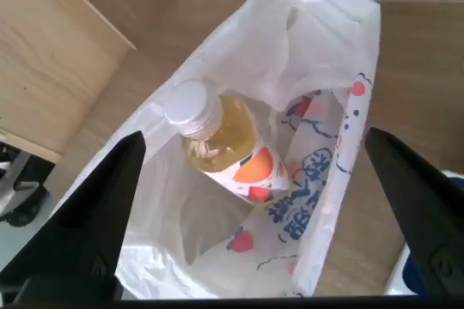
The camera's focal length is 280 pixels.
**What's the minimum gripper opening that fits around the bottle at pixel (228, 151)? Use mm. No need to be exact.**
around 60 millimeters

**Could you estimate how far the bottle at pixel (228, 151) is from the camera? Use mm. No need to be exact.**
around 215 millimeters

**Compute the depth of the bag at pixel (210, 248) in camera coordinates. Use mm. No need to be exact.**
around 316 millimeters

